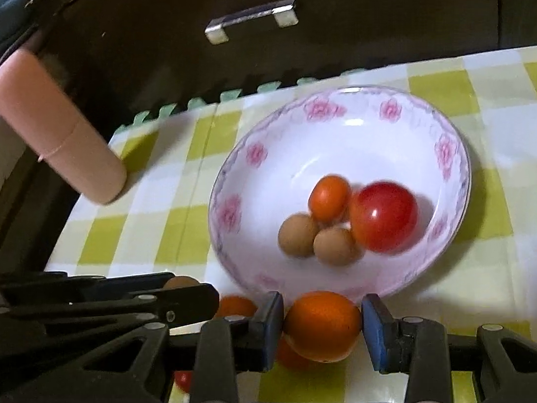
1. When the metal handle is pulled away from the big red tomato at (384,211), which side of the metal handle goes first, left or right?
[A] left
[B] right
A
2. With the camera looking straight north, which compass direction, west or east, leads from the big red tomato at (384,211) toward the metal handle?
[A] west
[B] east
A
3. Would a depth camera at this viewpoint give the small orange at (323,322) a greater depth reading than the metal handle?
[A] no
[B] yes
A
